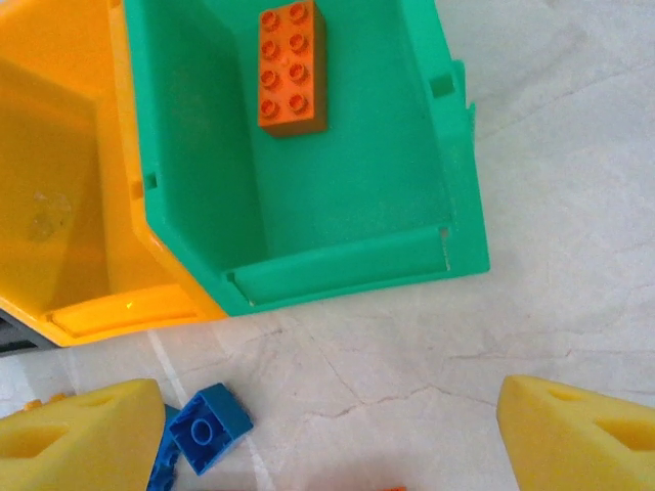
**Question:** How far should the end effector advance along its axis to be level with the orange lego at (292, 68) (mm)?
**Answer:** 152 mm

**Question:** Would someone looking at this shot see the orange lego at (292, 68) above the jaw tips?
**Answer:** Yes

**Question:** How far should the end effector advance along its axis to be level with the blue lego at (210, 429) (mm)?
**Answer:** 76 mm

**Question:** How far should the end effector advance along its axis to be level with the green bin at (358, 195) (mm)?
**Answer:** 129 mm

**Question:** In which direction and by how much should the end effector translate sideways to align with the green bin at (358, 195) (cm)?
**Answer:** Right 1.6 cm

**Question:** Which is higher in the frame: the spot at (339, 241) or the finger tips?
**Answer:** The spot at (339, 241)

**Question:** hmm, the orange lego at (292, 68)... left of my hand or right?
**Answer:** Left

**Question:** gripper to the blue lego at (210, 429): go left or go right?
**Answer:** Left

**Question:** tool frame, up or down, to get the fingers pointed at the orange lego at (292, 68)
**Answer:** Up

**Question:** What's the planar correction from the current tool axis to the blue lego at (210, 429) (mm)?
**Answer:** Left 60 mm, then down 104 mm

